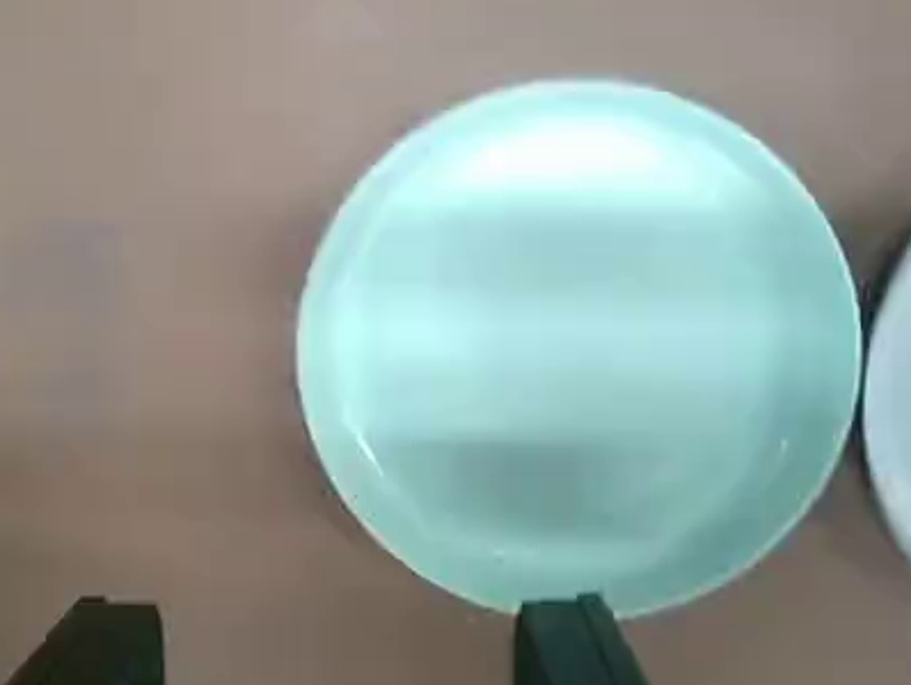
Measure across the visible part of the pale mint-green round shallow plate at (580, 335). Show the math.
Physical size: about 18.8 cm
Edges: (298, 331), (858, 361)
Apparent size = sqrt((858 - 298)^2 + (361 - 331)^2) = 561 px
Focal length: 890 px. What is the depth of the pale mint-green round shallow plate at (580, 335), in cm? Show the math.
Distance from the camera = focal length * physical size / apparent size = 890 * 18.8 / 561 = 29.8 cm
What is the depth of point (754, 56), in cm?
28.4
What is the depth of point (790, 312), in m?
0.297
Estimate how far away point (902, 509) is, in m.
0.299
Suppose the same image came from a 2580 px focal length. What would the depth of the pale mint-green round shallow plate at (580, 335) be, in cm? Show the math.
Distance from the camera = focal length * physical size / apparent size = 2580 * 18.8 / 561 = 86.5 cm
